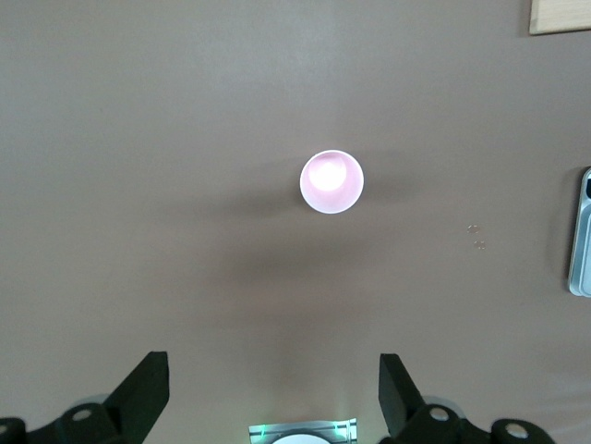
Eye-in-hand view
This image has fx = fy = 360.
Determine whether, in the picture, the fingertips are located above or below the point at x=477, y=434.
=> above
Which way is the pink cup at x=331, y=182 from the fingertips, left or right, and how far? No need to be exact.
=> right: 0.06 metres
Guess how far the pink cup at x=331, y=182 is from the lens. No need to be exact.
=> approximately 0.51 metres
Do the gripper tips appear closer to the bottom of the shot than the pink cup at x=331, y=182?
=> yes
